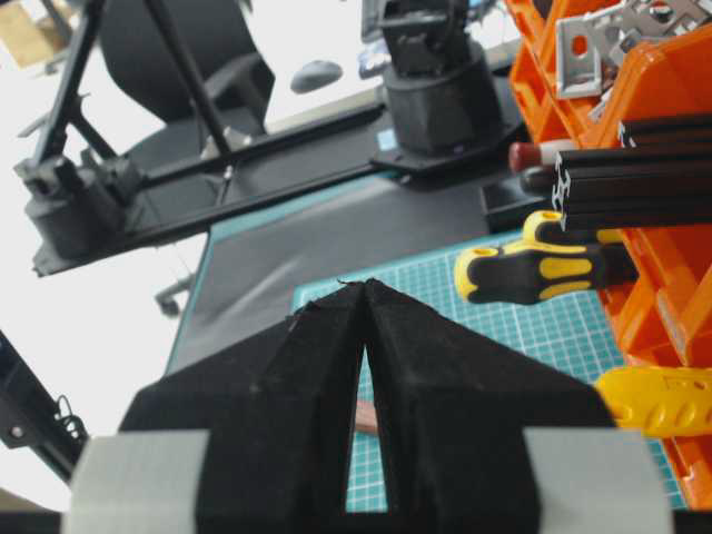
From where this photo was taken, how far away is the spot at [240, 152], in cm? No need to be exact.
I'd say 94 centimeters.

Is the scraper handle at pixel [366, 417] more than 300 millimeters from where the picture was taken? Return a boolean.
true

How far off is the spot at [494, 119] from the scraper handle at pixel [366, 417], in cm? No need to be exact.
Estimated: 39 centimeters.

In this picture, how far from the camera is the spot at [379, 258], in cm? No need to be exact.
It's about 69 centimeters away.

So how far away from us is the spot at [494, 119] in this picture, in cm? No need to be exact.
It's roughly 76 centimeters from the lens.

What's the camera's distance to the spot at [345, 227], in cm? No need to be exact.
74 centimeters or so.

